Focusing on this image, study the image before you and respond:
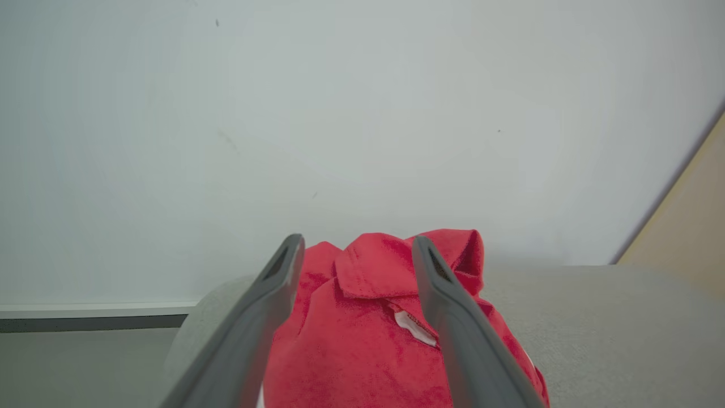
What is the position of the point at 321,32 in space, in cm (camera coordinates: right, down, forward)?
(-6.0, -29.0, 40.8)

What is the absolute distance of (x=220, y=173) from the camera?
469 mm

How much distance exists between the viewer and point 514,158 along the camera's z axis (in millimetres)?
603

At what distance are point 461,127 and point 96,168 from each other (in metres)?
0.63

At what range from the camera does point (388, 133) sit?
0.51 meters

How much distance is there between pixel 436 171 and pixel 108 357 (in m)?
0.76

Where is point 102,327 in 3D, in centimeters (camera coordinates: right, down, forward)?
(-53.3, 20.9, 54.7)

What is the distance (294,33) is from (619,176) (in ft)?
2.84

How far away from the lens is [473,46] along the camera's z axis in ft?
1.54

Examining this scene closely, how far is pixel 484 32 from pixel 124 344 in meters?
0.91

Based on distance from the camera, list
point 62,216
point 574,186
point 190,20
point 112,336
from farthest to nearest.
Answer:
point 574,186 → point 112,336 → point 62,216 → point 190,20

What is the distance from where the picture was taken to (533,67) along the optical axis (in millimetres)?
511

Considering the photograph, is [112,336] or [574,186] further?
[574,186]

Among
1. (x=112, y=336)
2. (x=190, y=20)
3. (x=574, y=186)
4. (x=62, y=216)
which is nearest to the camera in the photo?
(x=190, y=20)

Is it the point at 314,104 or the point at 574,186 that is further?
the point at 574,186

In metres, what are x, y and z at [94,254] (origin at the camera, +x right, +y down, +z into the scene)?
(-0.478, 0.052, 0.479)

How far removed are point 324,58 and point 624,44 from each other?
611 mm

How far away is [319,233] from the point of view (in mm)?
579

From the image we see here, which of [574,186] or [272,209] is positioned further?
[574,186]

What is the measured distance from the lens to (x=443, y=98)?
504 millimetres

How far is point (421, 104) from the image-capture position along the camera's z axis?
49.9 cm

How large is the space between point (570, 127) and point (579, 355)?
0.52 metres

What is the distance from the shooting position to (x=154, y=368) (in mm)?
528
